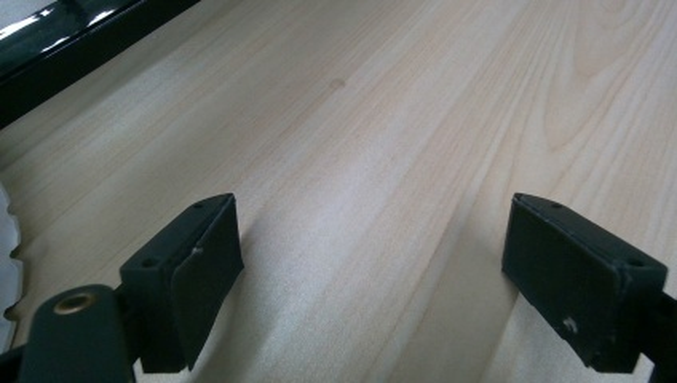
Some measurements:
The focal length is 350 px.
> I'd like to know which is nearer the camera: the surface at (486, 173) or the surface at (232, 198).
the surface at (232, 198)
> Roughly how far is the surface at (232, 198) from the surface at (26, 114) in the actual scene?
~104 mm
> If I'm looking through this camera, how far away is the surface at (366, 90)?
~136 mm
> For this image, determine the depth of the surface at (569, 182).
~117 mm
> How far is it from the surface at (569, 182) over to the surface at (559, 144)?
~16 mm
